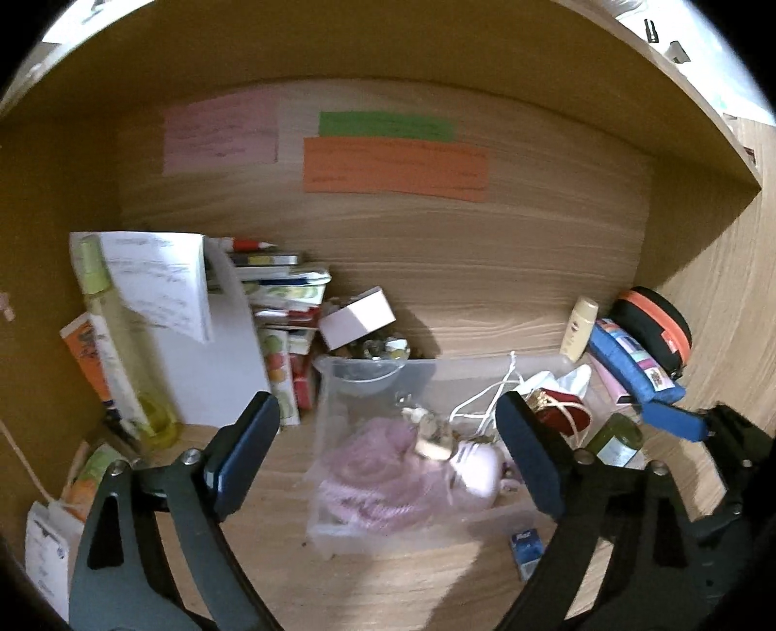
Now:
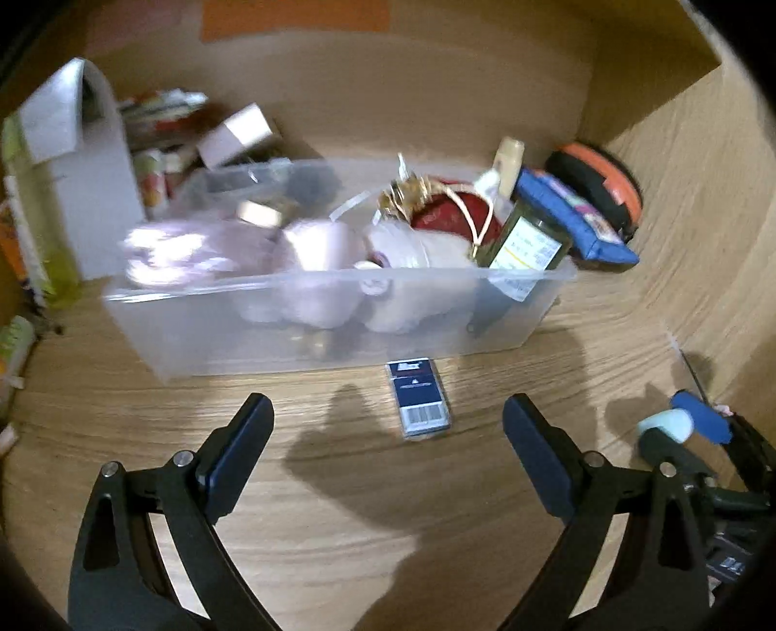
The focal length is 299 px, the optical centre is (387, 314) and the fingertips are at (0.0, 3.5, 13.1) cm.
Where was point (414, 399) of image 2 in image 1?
[529, 557]
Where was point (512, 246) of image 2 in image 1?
[604, 455]
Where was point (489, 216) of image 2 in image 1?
[589, 425]
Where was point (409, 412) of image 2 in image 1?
[526, 567]
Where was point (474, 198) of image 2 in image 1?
[579, 411]
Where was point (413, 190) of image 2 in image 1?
[533, 403]
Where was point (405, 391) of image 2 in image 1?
[522, 553]
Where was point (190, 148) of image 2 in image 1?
[313, 328]
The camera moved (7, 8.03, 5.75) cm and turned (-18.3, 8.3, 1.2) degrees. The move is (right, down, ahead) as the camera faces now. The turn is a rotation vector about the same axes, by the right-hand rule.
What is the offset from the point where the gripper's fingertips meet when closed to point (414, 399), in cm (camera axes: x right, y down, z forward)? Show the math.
Match in image 1: (529, 557)
Lens distortion: too large to triangulate
Depth by eye ≈ 16.1 cm
Right of the camera = (x - centre x) * depth / focal length = (414 - 387) * 16.1 / 299 = 1.5 cm
Down from the camera = (y - centre y) * depth / focal length = (399 - 314) * 16.1 / 299 = 4.6 cm
Offset = (right, down, depth) - fingertips = (1.5, 4.6, 16.1) - (0.0, 3.5, 13.1) = (1.5, 1.1, 3.0) cm
Would the fingertips close on that exact spot? no
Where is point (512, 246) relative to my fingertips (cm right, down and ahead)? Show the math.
Match in image 1: (604, 455)
Lens distortion: too large to triangulate
Depth by eye ≈ 15.2 cm
Right of the camera ≈ 6.9 cm
Down from the camera ≈ -3.7 cm
Offset = (right, down, depth) - fingertips = (6.9, -3.7, 15.2) - (0.0, 3.5, 13.1) = (6.9, -7.2, 2.1) cm
Would the fingertips close on that exact spot? no
